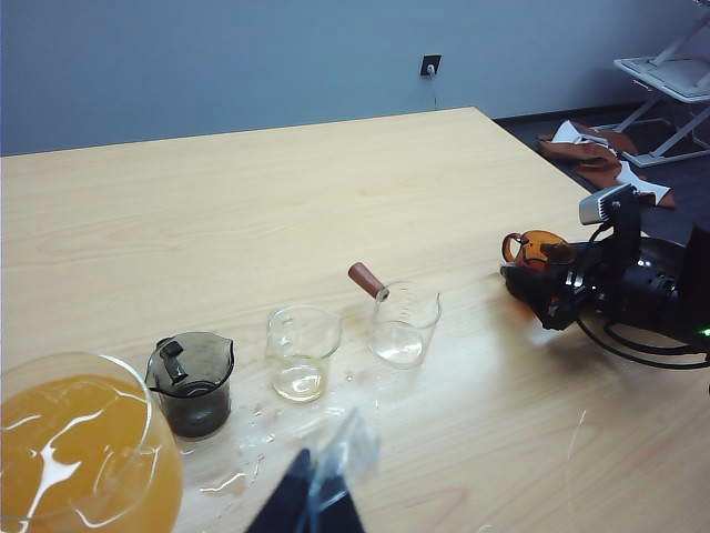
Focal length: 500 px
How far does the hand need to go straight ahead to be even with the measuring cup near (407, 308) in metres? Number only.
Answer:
0.377
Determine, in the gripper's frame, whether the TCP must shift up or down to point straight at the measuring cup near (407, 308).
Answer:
down
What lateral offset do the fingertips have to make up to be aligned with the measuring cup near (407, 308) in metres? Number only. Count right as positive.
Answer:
0.051
